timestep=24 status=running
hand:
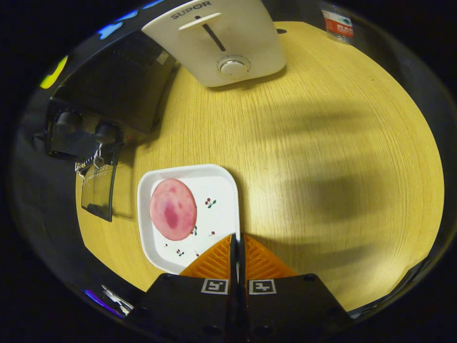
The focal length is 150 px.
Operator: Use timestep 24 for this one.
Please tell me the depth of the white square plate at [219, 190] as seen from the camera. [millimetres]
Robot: approximately 159 millimetres
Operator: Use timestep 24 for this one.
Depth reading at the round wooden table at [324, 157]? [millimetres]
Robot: approximately 125 millimetres
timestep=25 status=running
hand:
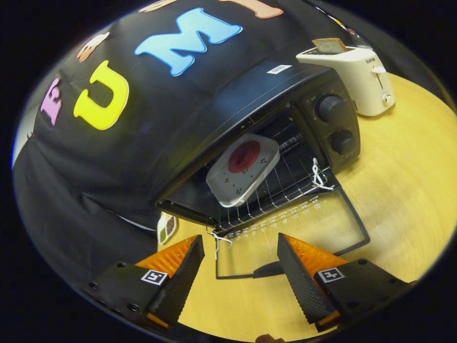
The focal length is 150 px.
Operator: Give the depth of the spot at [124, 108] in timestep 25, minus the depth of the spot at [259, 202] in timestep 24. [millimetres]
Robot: 312 millimetres
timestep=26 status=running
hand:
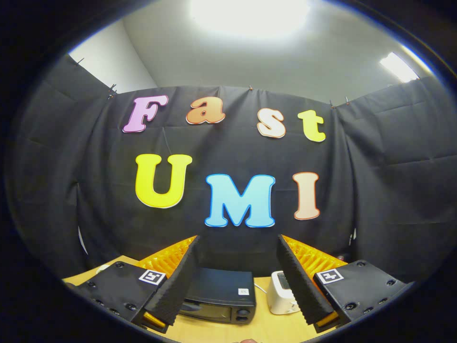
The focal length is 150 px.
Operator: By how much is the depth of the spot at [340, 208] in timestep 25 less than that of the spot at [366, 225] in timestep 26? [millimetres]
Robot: 397 millimetres
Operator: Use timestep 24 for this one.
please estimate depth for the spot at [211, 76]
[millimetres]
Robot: approximately 161 millimetres
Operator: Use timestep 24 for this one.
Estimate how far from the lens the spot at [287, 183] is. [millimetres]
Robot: approximately 134 millimetres
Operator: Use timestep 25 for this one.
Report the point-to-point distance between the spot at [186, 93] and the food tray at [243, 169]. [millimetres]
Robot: approximately 425 millimetres
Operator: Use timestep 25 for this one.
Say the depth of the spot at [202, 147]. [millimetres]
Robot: approximately 176 millimetres
